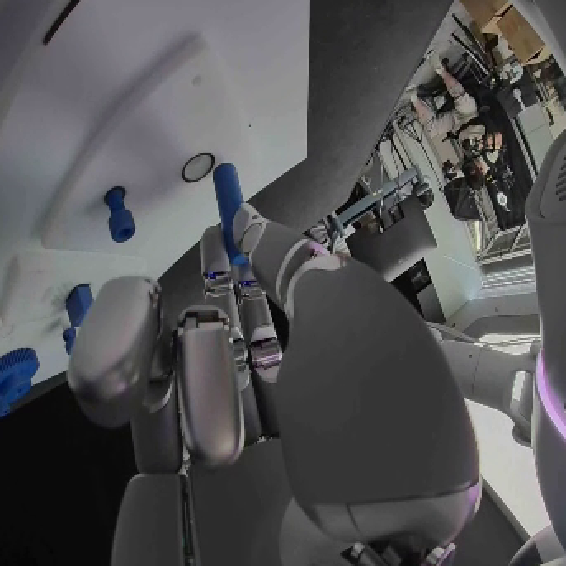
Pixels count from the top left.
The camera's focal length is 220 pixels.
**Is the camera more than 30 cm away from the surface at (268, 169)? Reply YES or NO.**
NO

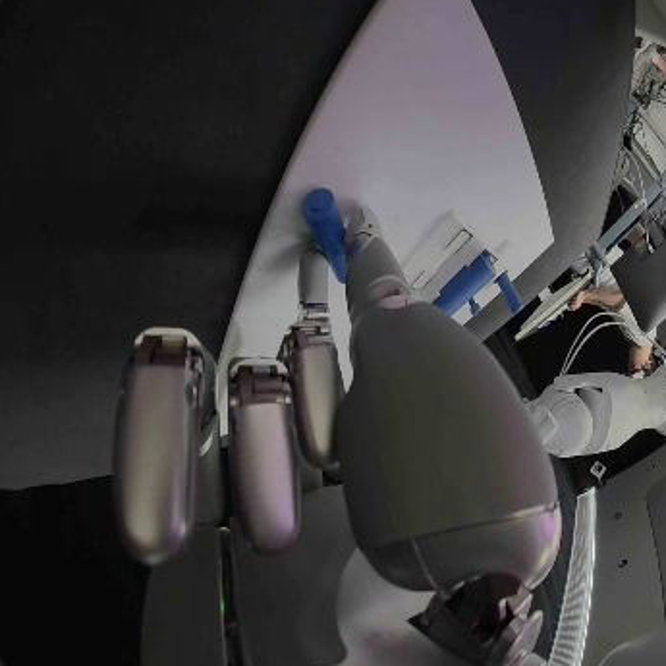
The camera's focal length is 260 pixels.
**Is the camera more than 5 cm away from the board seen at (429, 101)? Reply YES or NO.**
YES

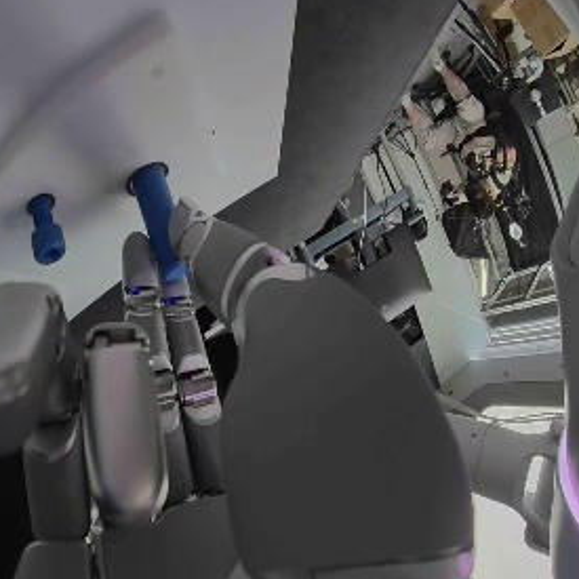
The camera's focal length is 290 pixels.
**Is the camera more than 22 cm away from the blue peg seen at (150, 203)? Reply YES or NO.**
NO

